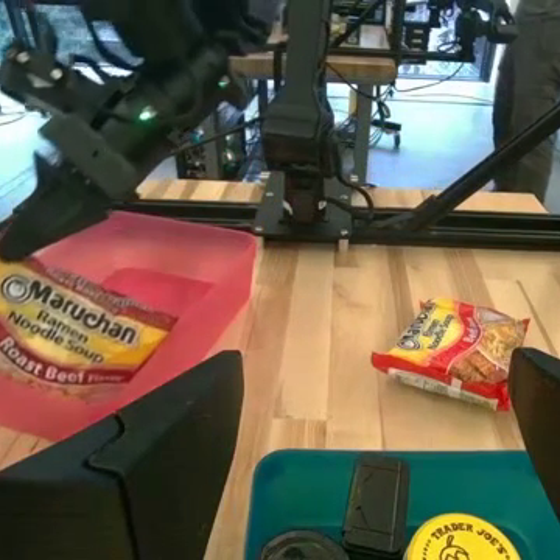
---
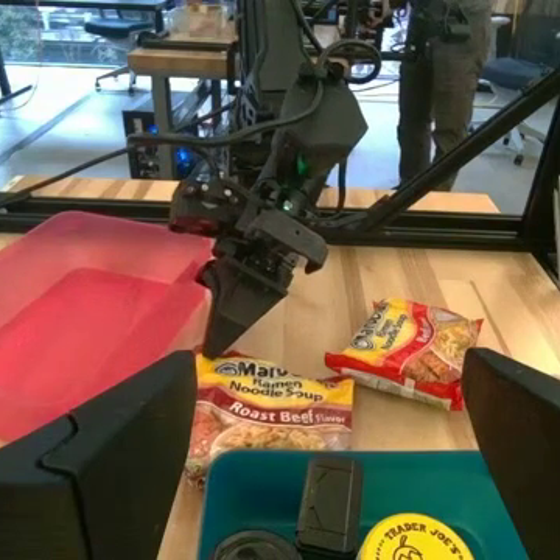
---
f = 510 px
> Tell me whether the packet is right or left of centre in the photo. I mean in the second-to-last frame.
right
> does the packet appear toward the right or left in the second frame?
right
